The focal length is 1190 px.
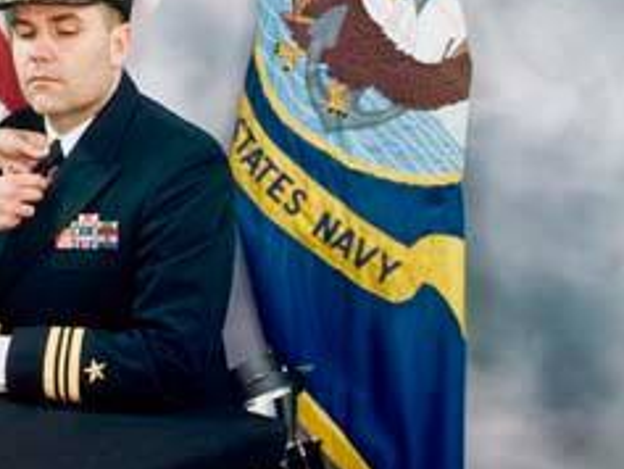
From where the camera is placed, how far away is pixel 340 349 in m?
2.48

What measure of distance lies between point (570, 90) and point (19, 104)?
44.7 inches

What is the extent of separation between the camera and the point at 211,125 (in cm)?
249

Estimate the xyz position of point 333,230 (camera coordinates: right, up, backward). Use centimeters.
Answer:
(4, 1, -243)

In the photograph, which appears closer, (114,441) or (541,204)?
(114,441)

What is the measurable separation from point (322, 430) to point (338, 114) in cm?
65

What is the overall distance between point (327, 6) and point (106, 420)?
1.08 m

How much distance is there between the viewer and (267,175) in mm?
2426

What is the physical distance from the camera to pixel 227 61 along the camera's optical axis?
2.47 m

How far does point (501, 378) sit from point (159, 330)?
1.13m

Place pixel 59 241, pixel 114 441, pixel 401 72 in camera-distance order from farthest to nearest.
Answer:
pixel 401 72 → pixel 59 241 → pixel 114 441

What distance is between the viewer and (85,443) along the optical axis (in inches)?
59.5

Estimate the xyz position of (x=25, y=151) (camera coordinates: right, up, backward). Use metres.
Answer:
(-0.47, 0.14, -1.94)

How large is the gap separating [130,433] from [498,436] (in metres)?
1.24

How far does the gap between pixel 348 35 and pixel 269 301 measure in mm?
562

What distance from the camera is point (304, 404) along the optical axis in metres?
2.48

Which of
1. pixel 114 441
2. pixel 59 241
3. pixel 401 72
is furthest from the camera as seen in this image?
pixel 401 72

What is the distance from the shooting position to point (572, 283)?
258 centimetres

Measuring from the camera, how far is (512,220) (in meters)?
2.56

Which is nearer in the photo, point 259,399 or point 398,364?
point 259,399

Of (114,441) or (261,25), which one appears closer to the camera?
(114,441)

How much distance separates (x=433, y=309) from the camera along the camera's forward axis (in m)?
2.45

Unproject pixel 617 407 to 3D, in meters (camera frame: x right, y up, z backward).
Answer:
(0.64, -0.36, -2.63)
